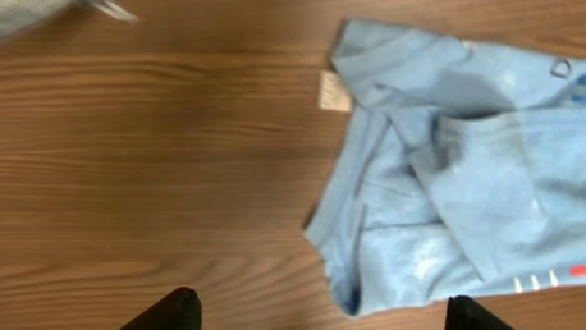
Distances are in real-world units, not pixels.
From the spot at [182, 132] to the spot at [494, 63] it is 22.5 cm.
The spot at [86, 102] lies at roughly 30.1 cm from the camera.
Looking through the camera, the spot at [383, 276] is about 32.7 cm away.
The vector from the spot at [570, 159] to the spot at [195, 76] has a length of 27.5 cm.
